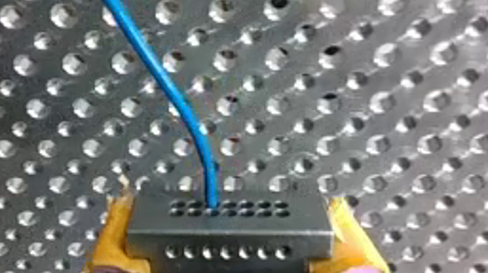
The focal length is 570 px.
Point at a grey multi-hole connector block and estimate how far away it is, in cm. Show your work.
Location: (255, 237)
Endpoints: (128, 233), (331, 233)
Size in the image = 331 − 128 = 203 px
True size ≈ 4.0 cm
Distance from the camera = focal length × true size ÷ size in the image = 570 × 4.0 ÷ 203 = 11.2 cm
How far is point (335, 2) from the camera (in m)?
0.204
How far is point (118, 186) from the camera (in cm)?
25.9
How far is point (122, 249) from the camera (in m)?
0.118
